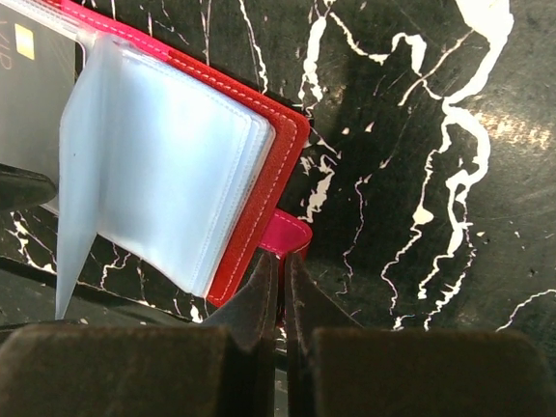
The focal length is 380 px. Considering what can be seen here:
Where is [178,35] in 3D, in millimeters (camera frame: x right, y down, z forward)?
(-36, -62, 136)

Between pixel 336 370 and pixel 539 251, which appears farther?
pixel 539 251

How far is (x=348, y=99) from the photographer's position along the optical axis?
0.128 meters

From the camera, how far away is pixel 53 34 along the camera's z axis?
14.2cm

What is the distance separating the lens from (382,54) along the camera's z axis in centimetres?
11.8

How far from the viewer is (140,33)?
13.9 centimetres

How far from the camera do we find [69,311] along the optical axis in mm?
260

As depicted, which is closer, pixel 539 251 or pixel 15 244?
pixel 539 251

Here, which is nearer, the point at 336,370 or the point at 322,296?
the point at 336,370

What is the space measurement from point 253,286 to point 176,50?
8.9cm

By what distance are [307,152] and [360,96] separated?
2.8cm

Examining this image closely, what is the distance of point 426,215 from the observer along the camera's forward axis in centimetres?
14.0

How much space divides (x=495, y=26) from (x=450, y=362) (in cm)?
10.9

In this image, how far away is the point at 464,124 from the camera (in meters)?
0.120

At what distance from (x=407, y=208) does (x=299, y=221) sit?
4.4 cm

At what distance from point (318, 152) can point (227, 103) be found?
0.037 m

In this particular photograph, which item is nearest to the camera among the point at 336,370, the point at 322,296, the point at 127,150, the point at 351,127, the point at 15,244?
the point at 336,370

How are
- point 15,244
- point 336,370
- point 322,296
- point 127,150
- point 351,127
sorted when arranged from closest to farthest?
point 336,370 < point 322,296 < point 351,127 < point 127,150 < point 15,244

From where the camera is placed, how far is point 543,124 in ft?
0.371

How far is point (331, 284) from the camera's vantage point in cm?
17.1

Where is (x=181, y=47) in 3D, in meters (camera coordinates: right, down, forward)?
(-0.035, -0.058, 0.138)

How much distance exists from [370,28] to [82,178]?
0.120 m

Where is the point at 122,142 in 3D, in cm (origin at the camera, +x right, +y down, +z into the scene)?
(-6.3, -2.7, 15.5)
